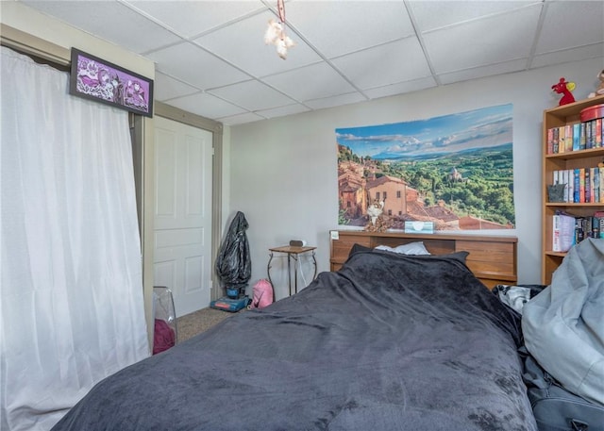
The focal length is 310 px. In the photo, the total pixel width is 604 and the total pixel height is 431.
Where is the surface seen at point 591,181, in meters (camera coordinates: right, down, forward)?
(1.89, -0.22, 2.02)

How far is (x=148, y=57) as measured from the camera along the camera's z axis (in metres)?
2.31

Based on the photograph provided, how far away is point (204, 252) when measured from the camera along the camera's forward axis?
3.83 m

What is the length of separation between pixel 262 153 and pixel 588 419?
137 inches

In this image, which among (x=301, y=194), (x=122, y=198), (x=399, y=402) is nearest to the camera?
(x=399, y=402)

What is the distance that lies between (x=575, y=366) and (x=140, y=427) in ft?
5.18

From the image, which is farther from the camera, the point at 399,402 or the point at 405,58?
the point at 405,58

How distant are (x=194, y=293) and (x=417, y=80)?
3.27 metres

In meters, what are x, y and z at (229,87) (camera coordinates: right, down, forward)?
(-0.66, -1.17, 2.82)

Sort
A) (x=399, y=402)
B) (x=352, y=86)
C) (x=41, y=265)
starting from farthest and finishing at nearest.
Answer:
1. (x=352, y=86)
2. (x=41, y=265)
3. (x=399, y=402)

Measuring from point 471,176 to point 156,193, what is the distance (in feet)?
10.0

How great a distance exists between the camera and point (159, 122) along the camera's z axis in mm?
3270

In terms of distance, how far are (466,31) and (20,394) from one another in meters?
3.33

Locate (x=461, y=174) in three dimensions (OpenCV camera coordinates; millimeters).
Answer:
(1416, -367, 2740)

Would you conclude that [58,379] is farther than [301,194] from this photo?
No

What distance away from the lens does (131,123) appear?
2422mm

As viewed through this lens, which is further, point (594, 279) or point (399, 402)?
point (594, 279)

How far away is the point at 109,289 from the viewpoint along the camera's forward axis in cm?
210

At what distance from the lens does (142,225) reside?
2398mm

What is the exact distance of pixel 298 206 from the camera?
3613 millimetres

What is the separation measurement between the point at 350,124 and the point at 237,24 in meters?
1.68

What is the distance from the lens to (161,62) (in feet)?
7.81

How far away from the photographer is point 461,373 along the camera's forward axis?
116cm
